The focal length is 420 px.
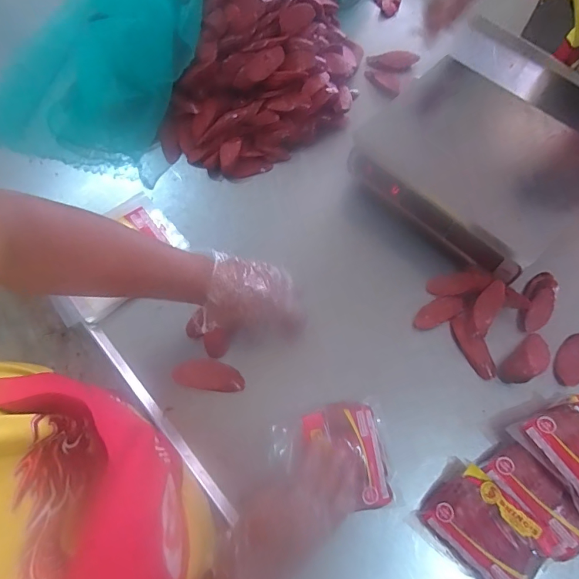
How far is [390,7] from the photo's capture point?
0.971 m

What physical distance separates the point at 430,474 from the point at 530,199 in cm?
47.2

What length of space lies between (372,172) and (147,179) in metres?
0.428

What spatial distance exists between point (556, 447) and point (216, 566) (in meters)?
0.444

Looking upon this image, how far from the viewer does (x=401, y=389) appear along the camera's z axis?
636 mm

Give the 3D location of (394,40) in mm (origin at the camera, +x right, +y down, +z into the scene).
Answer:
(241, -571, 956)

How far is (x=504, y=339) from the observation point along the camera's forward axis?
0.671m

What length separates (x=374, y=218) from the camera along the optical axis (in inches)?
29.39

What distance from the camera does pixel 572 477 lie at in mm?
516

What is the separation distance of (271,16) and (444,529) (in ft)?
2.909

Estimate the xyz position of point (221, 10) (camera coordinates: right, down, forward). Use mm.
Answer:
(-126, -512, 765)

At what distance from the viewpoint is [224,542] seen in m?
0.494

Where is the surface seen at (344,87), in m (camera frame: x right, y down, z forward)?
(0.113, -0.410, 0.845)

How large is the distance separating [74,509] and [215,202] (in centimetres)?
60.7

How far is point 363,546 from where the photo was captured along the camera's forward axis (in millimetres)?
553

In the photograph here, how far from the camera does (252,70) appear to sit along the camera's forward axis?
2.558 feet

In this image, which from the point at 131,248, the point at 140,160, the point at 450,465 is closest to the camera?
the point at 131,248

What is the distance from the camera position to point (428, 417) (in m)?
0.616

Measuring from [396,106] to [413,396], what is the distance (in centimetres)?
54.5

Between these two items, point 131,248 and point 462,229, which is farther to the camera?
point 462,229

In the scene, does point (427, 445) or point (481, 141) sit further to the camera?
point (481, 141)

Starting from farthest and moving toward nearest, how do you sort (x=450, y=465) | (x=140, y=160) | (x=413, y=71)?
1. (x=413, y=71)
2. (x=140, y=160)
3. (x=450, y=465)

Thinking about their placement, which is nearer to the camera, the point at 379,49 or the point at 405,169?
the point at 405,169
